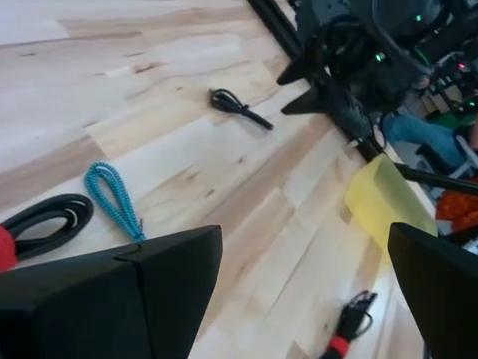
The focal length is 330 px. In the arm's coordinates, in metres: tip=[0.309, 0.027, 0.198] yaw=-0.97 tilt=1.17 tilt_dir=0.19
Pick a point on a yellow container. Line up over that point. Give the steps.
Yellow container: pixel (381, 198)
Going straight down, the gripper lands at: (88, 337)
Error right in the image ≈ 0.349 m
Error up in the image ≈ 0.247 m
Image right, in the arm's axes = (cos(yaw), sin(yaw)) = (cos(-0.97), sin(-0.97)) = (0.565, -0.825)
Image up, in the arm's axes = (-sin(yaw), cos(yaw)) = (0.825, 0.565)
Move = error right × image right + error up × image up = 0.349 × (0.565, -0.825) + 0.247 × (0.825, 0.565) = (0.401, -0.148) m
Goal = tip + move = (0.309, 0.027) + (0.401, -0.148) = (0.710, -0.121) m
Distance to move = √(0.401² + (-0.148)²) = 0.427 m
Lined up before the move (within 0.02 m)? 0.427 ≥ 0.02, so no
